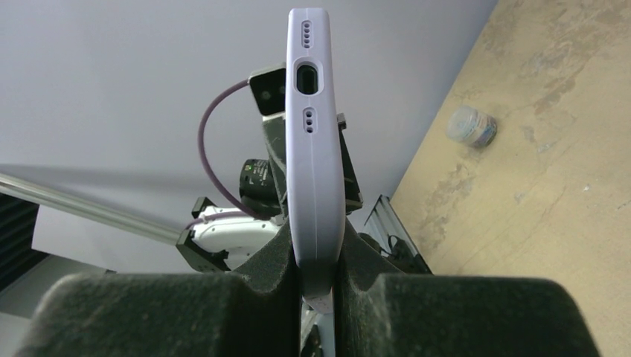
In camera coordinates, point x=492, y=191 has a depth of 0.471 meters.
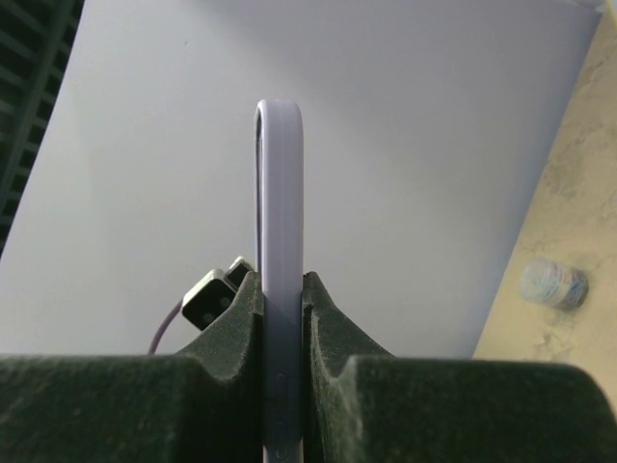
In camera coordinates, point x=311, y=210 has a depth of 0.786 meters.
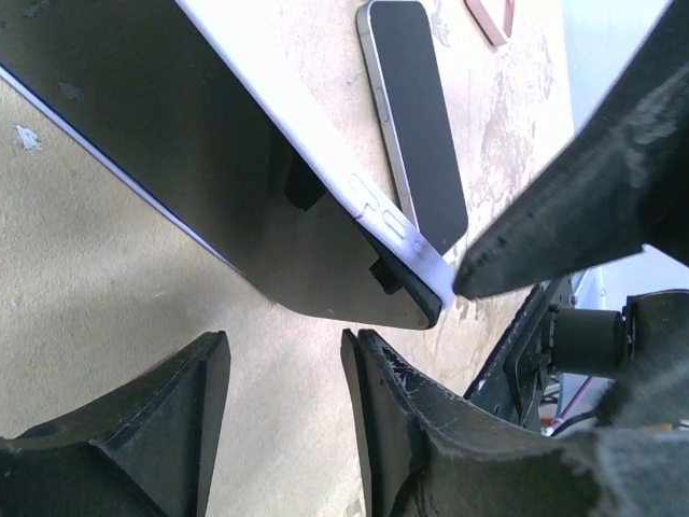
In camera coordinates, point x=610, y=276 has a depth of 0.696 meters.
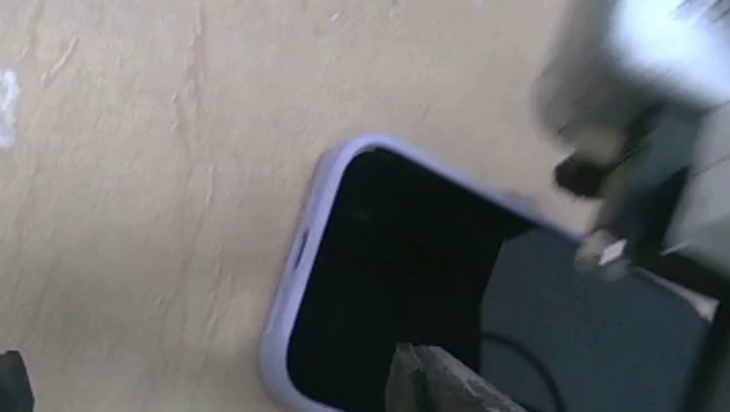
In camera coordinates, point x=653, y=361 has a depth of 0.290 meters.
